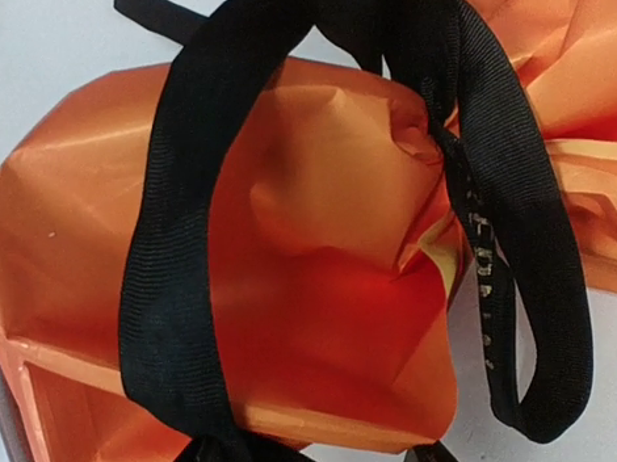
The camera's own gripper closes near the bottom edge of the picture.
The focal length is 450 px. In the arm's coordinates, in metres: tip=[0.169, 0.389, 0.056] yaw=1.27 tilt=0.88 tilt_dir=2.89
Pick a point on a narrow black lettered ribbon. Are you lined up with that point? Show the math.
Narrow black lettered ribbon: pixel (170, 257)
Spot straight below the gripper: (321, 457)
Offset right in the image ≈ -0.027 m
Offset up in the image ≈ 0.038 m
Image right, in the arm's axes = (cos(yaw), sin(yaw)) = (cos(1.27), sin(1.27)) = (0.296, 0.955)
Image up, in the arm's axes = (-sin(yaw), cos(yaw)) = (-0.955, 0.296)
Move = offset right × image right + offset up × image up = -0.027 × (0.296, 0.955) + 0.038 × (-0.955, 0.296) = (-0.044, -0.015) m
Target = tip + move = (0.169, 0.389) + (-0.044, -0.015) = (0.125, 0.374) m
Length of the move = √((-0.044)² + (-0.015)²) = 0.046 m
Lined up (within 0.02 m)? 0.046 ≥ 0.02, so no
